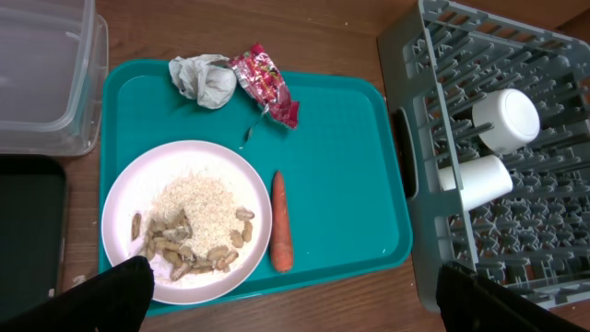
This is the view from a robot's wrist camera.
Relative to the gripper, which way, right or left in the camera view, is the white tissue's sideways misalignment? -> Left
From the viewpoint of someone looking out from the camera, is the plate seen at x=182, y=157 on their left or right? -> Left
Would the white tissue be in the half of this photo touching the neighbouring image if the neighbour went on the right? -> No
